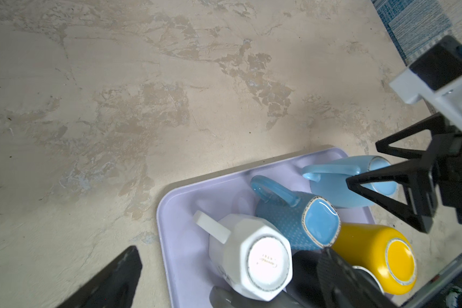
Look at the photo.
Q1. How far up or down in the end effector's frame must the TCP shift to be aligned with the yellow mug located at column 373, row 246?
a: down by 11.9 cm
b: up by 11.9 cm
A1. a

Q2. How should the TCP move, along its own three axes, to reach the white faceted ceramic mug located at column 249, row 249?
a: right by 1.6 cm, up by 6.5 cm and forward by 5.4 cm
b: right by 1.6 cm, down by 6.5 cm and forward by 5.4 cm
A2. b

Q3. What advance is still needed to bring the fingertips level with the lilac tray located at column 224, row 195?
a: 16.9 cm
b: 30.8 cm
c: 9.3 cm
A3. a

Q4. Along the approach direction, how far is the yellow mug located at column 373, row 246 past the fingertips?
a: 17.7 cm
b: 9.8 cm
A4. b

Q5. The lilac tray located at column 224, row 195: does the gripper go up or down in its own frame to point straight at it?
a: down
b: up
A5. a

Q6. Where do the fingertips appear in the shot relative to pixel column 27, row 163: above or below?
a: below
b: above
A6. a

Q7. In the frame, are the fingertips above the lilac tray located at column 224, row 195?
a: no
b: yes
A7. a

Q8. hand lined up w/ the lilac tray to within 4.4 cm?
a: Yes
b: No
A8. b

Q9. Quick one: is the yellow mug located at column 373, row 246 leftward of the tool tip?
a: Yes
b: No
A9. b

